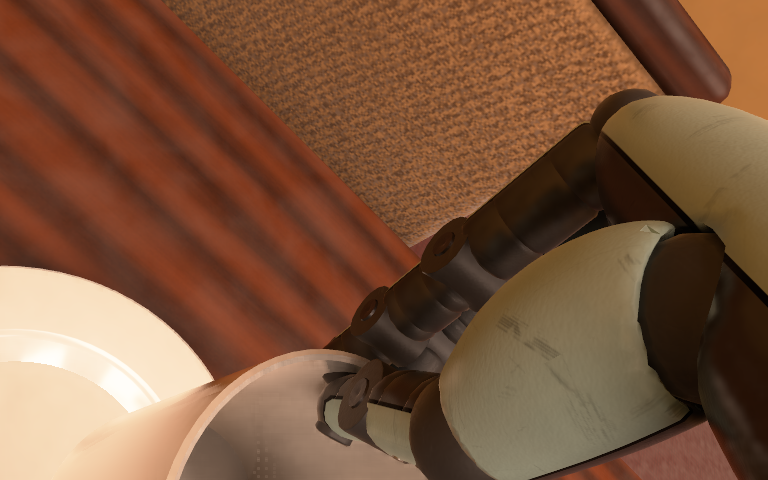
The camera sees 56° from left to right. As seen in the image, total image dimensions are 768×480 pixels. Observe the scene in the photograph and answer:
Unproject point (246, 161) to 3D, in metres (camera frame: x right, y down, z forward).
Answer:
(-0.109, -0.062, 0.567)

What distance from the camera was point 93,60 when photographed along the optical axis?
0.510m

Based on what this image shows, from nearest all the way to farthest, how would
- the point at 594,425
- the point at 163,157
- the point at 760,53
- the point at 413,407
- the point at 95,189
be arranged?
1. the point at 594,425
2. the point at 413,407
3. the point at 95,189
4. the point at 163,157
5. the point at 760,53

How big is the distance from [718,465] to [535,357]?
105.21 inches

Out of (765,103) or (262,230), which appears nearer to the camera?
(262,230)

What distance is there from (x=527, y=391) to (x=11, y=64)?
0.483 metres

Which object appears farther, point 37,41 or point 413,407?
point 37,41

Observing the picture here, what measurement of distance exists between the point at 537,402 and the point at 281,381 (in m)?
0.083

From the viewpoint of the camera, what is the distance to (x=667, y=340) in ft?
0.243

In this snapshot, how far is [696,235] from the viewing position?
78mm

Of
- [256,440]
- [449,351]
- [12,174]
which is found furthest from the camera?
[12,174]

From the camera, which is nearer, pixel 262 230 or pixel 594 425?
pixel 594 425

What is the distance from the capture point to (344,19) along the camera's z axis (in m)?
0.712

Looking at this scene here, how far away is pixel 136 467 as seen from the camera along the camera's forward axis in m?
0.127

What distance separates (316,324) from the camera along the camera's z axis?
0.551m

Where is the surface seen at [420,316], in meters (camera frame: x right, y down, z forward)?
(0.007, 0.014, 0.136)

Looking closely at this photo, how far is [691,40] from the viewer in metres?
0.613

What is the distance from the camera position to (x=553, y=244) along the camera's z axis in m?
0.127

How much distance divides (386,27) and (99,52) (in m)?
0.287

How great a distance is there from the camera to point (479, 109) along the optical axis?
2.375 ft

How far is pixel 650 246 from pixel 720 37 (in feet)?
9.276

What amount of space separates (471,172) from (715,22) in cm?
216.1

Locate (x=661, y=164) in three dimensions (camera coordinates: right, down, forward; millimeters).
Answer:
(35, -9, 90)
